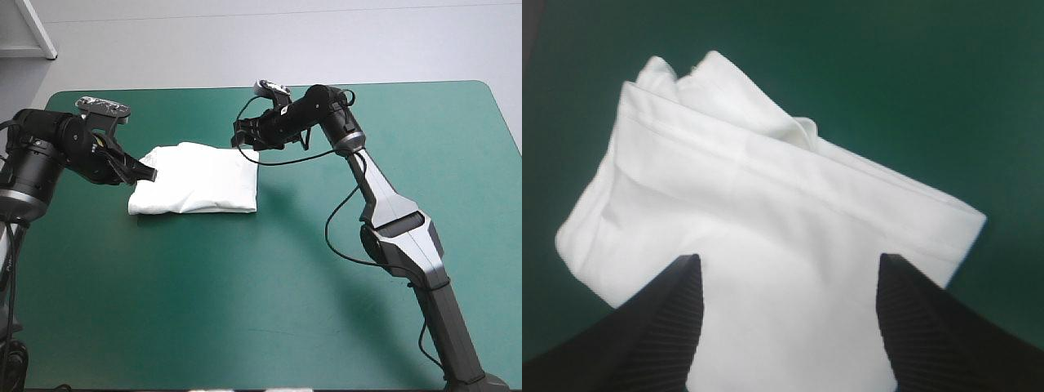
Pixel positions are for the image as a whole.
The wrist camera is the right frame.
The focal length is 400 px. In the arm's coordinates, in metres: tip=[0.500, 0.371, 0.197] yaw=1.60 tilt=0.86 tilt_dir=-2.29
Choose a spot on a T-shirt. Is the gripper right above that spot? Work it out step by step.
T-shirt: pixel (767, 204)
Where the gripper would land: (916, 273)
Offset right in the image ≈ -0.091 m
Offset up in the image ≈ 0.038 m
Image right, in the arm's axes = (cos(yaw), sin(yaw)) = (cos(1.60), sin(1.60)) = (-0.029, 1.000)
Image up, in the arm's axes = (-sin(yaw), cos(yaw)) = (-1.000, -0.029)
Move = offset right × image right + offset up × image up = -0.091 × (-0.029, 1.000) + 0.038 × (-1.000, -0.029) = (-0.035, -0.092) m
Goal = tip + move = (0.500, 0.371) + (-0.035, -0.092) = (0.465, 0.279) m
Distance to move = √((-0.035)² + (-0.092)²) = 0.098 m
Lined up (within 0.02 m)? 0.098 ≥ 0.02, so no
